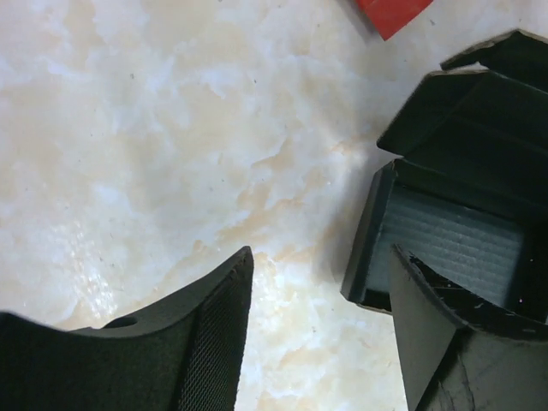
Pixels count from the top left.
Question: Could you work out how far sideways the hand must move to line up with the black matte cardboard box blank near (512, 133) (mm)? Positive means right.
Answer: 87

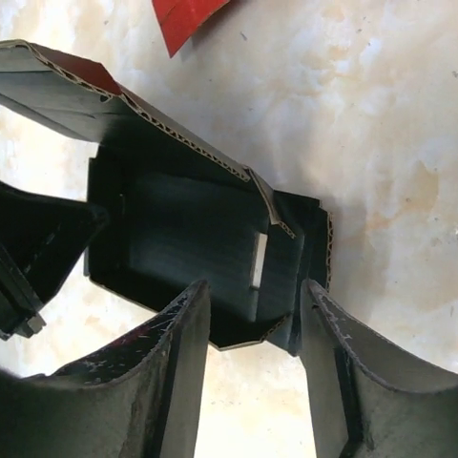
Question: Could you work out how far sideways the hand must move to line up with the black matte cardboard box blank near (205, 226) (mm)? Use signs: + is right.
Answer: -31

